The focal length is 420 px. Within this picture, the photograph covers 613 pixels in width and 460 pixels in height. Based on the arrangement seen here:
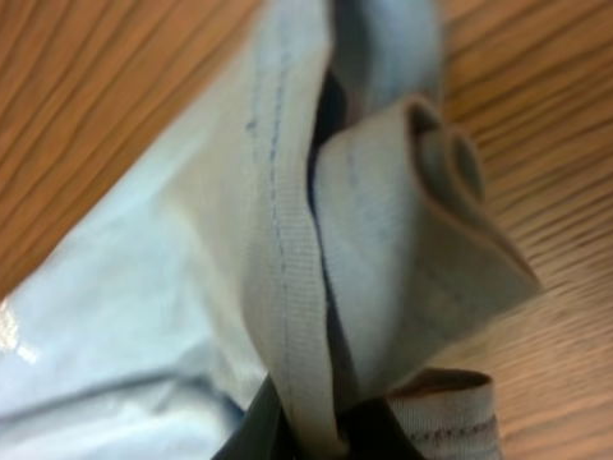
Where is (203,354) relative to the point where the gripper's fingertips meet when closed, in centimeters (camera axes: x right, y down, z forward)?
(-5.4, 2.8, 11.5)

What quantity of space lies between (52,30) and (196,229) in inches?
3.85

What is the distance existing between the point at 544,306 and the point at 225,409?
0.529 feet

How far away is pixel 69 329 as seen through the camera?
22.8 centimetres

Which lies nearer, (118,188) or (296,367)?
(296,367)

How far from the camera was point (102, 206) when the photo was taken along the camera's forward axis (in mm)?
195

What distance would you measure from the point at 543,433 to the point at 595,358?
4.5cm

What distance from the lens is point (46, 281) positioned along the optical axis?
0.729 feet

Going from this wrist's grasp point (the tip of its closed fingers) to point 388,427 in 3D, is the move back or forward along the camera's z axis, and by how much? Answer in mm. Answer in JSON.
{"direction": "back", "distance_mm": 33}

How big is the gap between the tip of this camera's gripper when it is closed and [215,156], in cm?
10.4

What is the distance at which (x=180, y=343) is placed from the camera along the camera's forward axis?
21.1 centimetres

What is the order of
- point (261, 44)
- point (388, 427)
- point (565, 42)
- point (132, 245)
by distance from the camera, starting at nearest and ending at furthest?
1. point (388, 427)
2. point (565, 42)
3. point (261, 44)
4. point (132, 245)

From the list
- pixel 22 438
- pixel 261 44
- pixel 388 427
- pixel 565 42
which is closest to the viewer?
pixel 388 427

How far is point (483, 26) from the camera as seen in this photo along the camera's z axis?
0.414ft

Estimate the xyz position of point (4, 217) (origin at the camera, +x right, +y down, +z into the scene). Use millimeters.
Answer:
(-156, -6, 216)

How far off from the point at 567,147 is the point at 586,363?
0.09 metres

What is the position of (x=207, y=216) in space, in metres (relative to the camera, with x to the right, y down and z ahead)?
(-0.042, -0.006, 0.179)

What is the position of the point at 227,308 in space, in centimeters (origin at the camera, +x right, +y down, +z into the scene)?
(-3.6, 3.6, 19.2)

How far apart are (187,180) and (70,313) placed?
0.11 metres

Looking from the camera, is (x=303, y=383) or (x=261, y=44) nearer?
(x=303, y=383)

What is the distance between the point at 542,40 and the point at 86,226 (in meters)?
0.20

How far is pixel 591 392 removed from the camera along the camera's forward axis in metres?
0.16

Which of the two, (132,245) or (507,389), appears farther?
(132,245)

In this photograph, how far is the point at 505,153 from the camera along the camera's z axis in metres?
0.14

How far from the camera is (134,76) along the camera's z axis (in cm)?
16.6

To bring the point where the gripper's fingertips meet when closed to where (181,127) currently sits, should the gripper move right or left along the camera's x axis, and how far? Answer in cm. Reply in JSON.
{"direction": "left", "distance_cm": 5.3}

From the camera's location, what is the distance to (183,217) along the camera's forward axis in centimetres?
18.4
